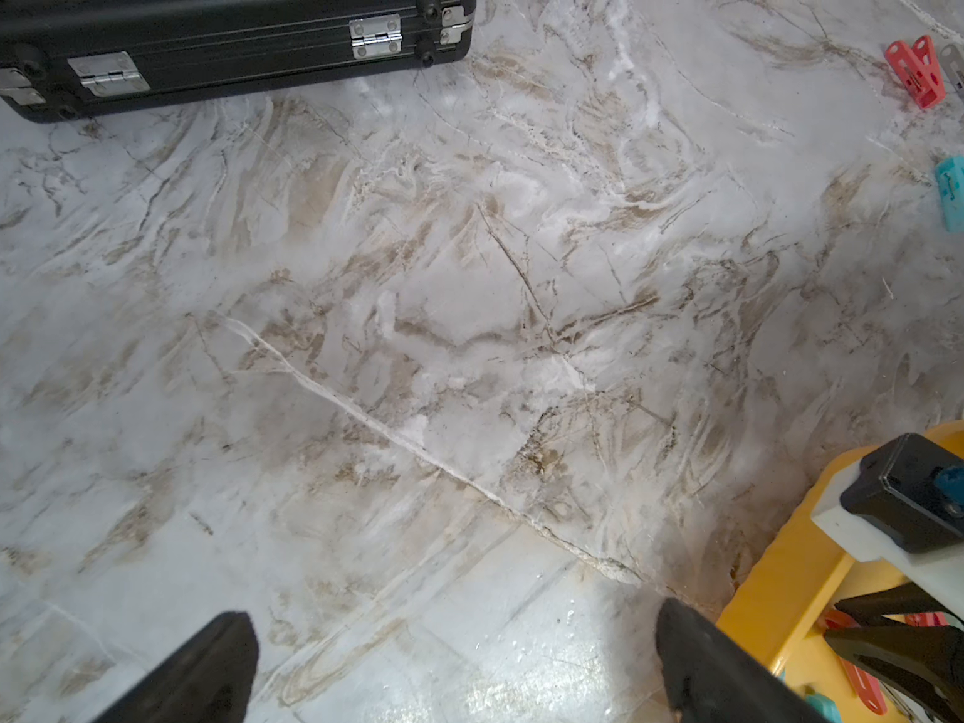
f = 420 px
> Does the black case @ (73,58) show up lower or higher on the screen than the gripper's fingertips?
higher
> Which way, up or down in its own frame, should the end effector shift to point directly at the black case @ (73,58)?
up
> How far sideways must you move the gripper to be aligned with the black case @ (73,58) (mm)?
left by 213 mm
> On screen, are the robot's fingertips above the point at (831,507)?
no
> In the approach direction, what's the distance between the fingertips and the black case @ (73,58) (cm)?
22.4 cm
